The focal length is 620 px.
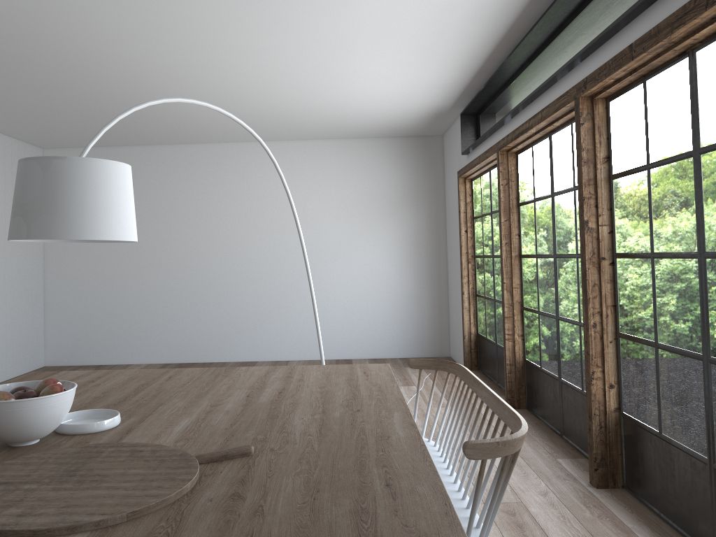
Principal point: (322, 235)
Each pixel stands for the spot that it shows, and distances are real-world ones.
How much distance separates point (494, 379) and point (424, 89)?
2944 mm

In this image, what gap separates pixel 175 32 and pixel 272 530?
3605 millimetres

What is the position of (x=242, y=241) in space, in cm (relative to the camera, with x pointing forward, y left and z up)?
(801, 104, -8)

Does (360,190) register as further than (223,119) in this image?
Yes

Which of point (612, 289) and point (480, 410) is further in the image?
point (612, 289)

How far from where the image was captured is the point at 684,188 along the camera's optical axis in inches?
107

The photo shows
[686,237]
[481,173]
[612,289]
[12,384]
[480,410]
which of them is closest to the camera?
[12,384]

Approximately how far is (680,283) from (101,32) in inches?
146

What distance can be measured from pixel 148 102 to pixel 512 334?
3762 millimetres

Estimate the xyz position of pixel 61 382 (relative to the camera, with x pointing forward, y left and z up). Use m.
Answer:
(2.09, 0.88, -0.50)

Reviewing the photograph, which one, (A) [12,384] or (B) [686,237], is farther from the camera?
(B) [686,237]

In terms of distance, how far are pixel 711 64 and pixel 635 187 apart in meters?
0.80

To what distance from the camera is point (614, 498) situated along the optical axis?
127 inches

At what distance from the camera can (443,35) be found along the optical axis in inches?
171

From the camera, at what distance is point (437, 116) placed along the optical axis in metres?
6.89

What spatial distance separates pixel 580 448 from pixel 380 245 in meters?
4.27

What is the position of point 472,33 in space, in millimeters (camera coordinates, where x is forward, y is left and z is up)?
(4320, -1044, 1414)

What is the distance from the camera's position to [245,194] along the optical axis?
804 cm

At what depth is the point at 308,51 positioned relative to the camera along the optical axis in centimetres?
460

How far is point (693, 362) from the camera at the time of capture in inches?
105

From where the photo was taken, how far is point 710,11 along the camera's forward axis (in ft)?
7.44

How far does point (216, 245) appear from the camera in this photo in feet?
26.3

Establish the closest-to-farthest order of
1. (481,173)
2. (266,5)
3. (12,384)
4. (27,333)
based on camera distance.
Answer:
(12,384) < (266,5) < (481,173) < (27,333)
